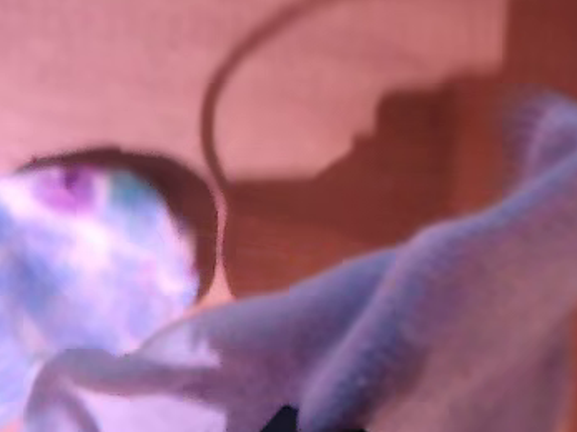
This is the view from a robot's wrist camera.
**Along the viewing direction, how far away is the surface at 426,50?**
10.5 in

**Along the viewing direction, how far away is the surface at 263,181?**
10.5 in

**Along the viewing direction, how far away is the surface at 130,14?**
10.1 in

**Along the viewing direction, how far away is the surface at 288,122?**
10.5 in

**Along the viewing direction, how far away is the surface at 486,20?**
10.6 in

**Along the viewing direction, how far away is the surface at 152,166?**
10.3 in

